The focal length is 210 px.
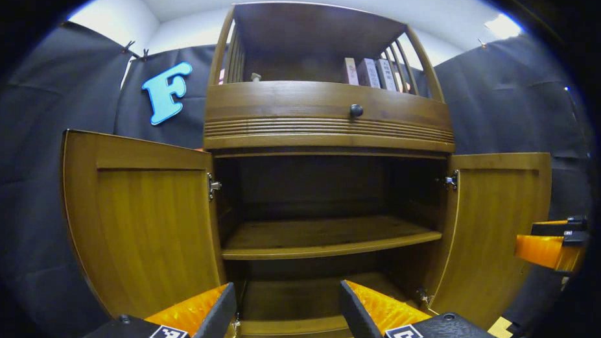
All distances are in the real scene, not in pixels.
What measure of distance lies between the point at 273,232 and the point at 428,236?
15.02 inches

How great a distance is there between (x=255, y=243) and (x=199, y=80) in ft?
2.818

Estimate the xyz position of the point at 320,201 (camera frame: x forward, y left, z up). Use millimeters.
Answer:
(710, -71, -127)

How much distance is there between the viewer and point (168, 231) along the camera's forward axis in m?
0.192

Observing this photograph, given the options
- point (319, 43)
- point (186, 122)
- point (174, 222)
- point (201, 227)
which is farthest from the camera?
point (186, 122)

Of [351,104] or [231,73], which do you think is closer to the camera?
[351,104]

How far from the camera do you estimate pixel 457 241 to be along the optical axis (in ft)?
1.163

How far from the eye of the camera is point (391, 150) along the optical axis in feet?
1.258

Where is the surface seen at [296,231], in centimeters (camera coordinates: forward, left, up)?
(49.0, 0.9, -17.6)

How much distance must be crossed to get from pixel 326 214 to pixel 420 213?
32.5 centimetres

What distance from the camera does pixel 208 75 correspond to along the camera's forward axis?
0.820m

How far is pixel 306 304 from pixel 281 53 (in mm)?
1017

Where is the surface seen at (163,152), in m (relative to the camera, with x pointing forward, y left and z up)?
(0.191, 0.148, 0.025)

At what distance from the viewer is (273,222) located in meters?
0.580

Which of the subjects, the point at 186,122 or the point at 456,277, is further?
the point at 186,122

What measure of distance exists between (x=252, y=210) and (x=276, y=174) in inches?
6.19

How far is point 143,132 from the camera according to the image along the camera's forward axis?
72.8cm

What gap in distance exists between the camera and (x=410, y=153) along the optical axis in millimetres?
392

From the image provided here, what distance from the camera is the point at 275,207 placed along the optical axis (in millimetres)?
678

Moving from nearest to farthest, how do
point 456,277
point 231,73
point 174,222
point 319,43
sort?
1. point 174,222
2. point 456,277
3. point 231,73
4. point 319,43

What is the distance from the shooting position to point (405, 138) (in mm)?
381

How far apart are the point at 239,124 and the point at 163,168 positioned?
182 millimetres

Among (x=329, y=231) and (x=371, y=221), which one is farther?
(x=371, y=221)
